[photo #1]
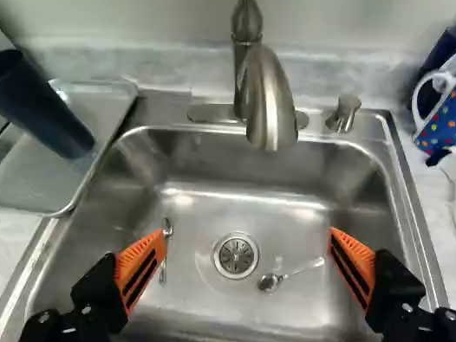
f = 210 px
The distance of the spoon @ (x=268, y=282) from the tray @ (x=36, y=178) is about 20.3 in.
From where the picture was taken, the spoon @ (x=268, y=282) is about 18.3 in away.
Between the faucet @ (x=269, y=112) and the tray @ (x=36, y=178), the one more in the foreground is the faucet.
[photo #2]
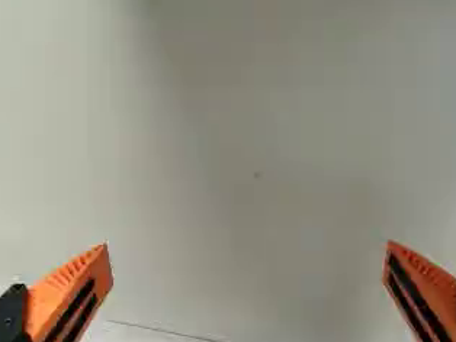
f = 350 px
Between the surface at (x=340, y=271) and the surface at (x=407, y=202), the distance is 3.3 in.
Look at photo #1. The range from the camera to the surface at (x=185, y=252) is 20.5 in.
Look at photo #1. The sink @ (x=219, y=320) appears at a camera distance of 16.9 in.
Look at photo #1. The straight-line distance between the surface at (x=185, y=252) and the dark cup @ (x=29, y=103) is 15.9 in.
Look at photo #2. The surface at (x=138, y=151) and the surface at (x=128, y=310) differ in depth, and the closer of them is the surface at (x=138, y=151).
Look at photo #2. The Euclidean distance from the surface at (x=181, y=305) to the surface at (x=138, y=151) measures 6.7 in.
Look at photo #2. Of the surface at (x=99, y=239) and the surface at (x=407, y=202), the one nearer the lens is the surface at (x=407, y=202).
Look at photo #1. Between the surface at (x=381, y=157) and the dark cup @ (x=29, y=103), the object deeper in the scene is the surface at (x=381, y=157).
